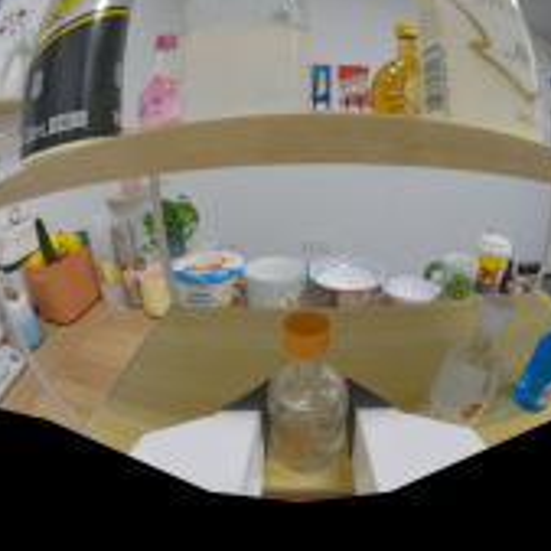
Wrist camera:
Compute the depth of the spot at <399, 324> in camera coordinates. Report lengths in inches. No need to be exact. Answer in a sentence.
The range from the camera to the spot at <399, 324> is 10 inches.
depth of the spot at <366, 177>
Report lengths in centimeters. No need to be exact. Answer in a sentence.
The z-distance from the camera to the spot at <366, 177> is 174 centimeters.
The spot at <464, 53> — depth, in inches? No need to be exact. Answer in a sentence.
From where the picture was taken, the spot at <464, 53> is about 2 inches away.
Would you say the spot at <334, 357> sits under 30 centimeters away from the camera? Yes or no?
Yes.
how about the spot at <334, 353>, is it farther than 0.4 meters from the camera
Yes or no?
No.
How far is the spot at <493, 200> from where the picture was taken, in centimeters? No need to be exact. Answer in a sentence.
Looking through the camera, the spot at <493, 200> is about 167 centimeters away.
